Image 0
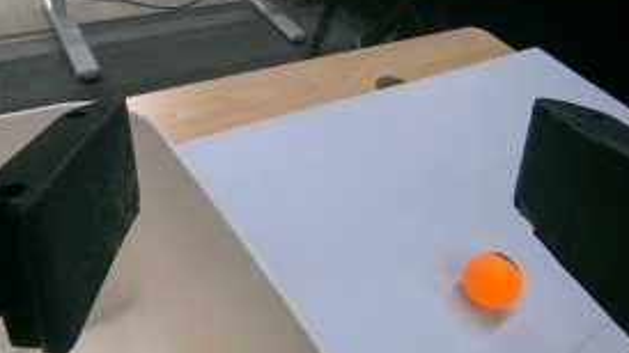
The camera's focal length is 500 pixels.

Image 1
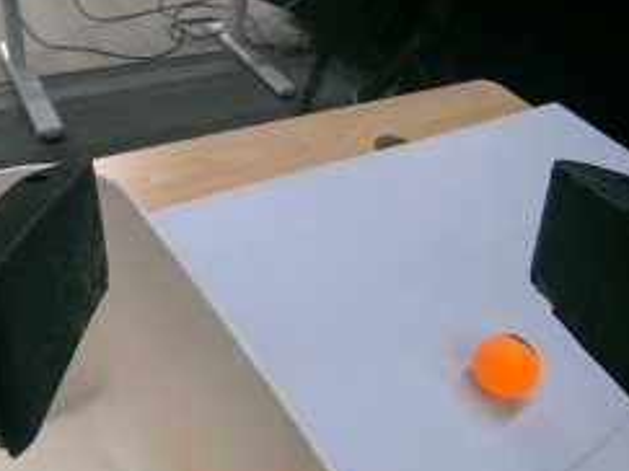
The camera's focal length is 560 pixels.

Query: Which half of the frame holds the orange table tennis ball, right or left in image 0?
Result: right
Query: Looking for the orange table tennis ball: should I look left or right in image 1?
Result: right
